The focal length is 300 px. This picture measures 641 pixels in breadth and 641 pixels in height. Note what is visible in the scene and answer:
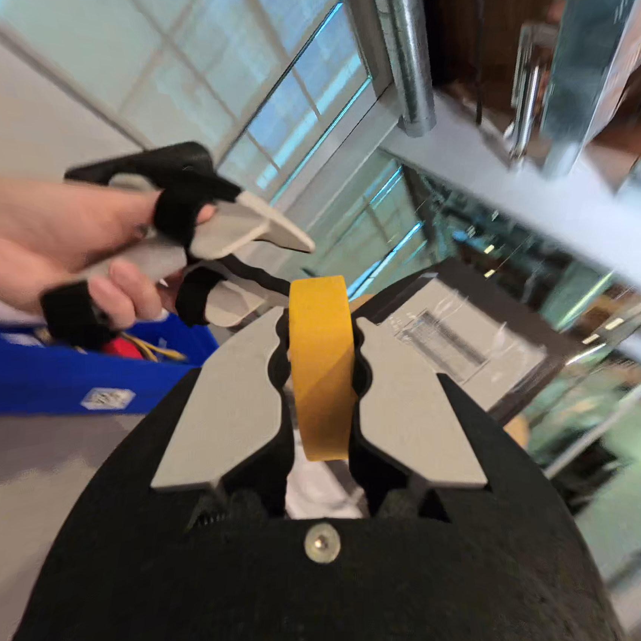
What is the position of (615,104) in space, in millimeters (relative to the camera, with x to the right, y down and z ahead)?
(1868, -1350, 1938)

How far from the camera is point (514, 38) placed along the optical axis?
2582mm

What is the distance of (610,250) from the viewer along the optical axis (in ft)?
7.255

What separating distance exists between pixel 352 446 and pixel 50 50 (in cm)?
296.4

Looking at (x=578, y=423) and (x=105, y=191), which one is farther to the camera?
(x=578, y=423)

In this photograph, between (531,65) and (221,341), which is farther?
(531,65)

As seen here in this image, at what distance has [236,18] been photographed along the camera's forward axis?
236.8 cm

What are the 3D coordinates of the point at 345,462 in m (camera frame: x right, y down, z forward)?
(0.069, 0.386, 0.793)

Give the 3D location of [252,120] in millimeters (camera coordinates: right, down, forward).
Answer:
(-617, -1793, 2854)

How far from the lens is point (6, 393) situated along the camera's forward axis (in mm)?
282

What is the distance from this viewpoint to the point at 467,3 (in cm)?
261.0

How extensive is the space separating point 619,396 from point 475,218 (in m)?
2.431

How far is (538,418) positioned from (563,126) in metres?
3.736

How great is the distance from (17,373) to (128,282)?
19.6 cm

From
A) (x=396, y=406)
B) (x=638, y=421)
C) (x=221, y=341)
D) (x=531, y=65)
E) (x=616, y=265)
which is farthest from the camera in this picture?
(x=638, y=421)

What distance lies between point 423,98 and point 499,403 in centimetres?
332.0

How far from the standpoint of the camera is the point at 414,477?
0.062 m

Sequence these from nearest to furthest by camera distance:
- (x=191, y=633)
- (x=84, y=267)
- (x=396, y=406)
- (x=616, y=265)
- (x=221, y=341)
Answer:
(x=191, y=633) → (x=396, y=406) → (x=84, y=267) → (x=221, y=341) → (x=616, y=265)

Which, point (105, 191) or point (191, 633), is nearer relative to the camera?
point (191, 633)

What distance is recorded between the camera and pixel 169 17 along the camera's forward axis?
2.154 m

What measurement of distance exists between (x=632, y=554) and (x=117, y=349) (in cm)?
450.7

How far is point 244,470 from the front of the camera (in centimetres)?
6.5

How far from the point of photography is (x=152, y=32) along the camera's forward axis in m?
2.150
